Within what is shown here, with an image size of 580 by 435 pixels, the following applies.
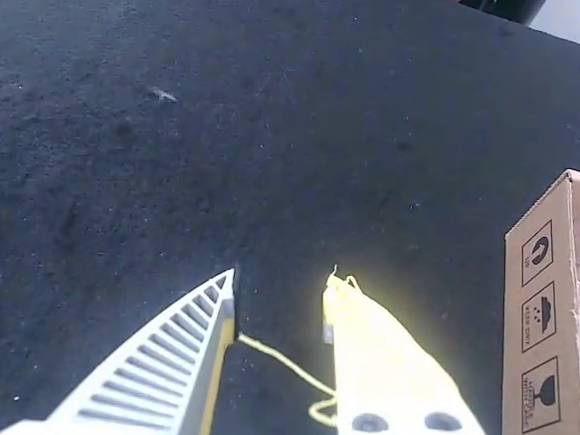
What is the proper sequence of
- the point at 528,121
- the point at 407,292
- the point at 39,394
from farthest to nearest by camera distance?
1. the point at 528,121
2. the point at 407,292
3. the point at 39,394

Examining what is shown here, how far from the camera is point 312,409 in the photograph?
17.3 cm

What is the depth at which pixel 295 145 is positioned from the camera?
0.825 ft

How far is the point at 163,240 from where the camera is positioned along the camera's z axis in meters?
0.21

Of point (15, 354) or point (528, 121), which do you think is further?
point (528, 121)

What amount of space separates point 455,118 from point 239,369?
0.20 meters

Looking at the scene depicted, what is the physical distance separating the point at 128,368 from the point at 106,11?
28.6cm

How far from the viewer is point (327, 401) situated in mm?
176

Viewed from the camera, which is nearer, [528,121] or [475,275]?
[475,275]

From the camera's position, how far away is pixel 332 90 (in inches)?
11.18

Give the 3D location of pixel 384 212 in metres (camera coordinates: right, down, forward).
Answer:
(0.049, -0.003, 0.234)

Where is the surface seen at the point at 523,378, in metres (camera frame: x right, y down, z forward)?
(0.090, 0.062, 0.175)

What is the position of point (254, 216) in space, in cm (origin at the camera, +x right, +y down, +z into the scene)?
(-1.8, 0.0, 22.1)

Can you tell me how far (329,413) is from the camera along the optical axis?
174 millimetres

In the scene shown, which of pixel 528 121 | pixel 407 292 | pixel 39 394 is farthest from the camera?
pixel 528 121

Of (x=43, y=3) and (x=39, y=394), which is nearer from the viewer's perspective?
(x=39, y=394)

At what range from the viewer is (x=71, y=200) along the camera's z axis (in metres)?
0.21

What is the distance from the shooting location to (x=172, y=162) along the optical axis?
0.764ft

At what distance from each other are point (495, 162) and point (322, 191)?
11.0 cm

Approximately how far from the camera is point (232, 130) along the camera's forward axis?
0.825ft

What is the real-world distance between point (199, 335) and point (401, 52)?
11.07 inches

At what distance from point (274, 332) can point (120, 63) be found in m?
0.19

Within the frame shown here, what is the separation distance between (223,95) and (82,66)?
8.4 centimetres
